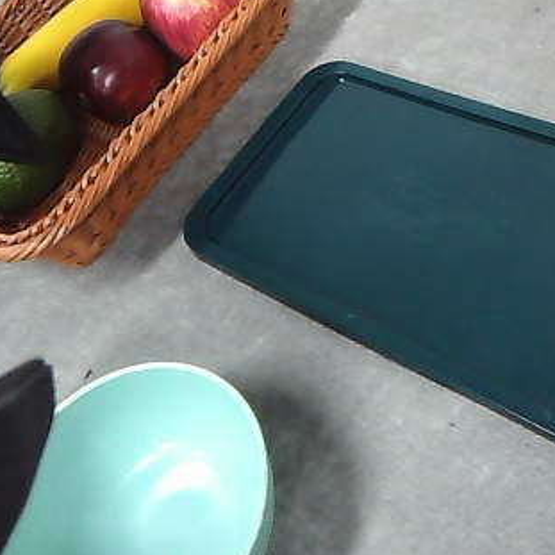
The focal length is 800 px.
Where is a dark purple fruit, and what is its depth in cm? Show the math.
Location: (116, 66)
Endpoints: (80, 107), (145, 31)
Size in pixels = sqrt((145 - 80)**2 + (107 - 31)**2) = 100 px
Actual size ~ 6.2 cm
Distance = focal length * actual size / size in pixels = 800 * 6.2 / 100 = 49.6 cm
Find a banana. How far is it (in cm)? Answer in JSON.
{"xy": [111, 4], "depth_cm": 54.8}
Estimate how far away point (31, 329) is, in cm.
46.0
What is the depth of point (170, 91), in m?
0.458
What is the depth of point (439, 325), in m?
0.395
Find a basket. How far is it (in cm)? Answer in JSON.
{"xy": [182, 111], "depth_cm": 48.4}
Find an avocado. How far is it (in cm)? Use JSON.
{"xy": [15, 179], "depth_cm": 47.4}
